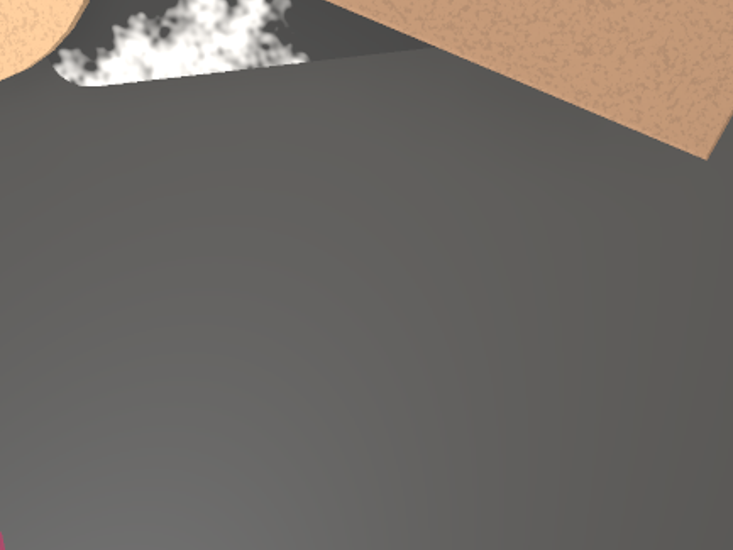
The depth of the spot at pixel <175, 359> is 10 inches.
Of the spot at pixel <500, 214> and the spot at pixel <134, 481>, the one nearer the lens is the spot at pixel <500, 214>.
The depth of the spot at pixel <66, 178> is 9 inches.
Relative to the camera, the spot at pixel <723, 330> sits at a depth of 9 inches.
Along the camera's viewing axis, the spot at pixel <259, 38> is 8 inches out.
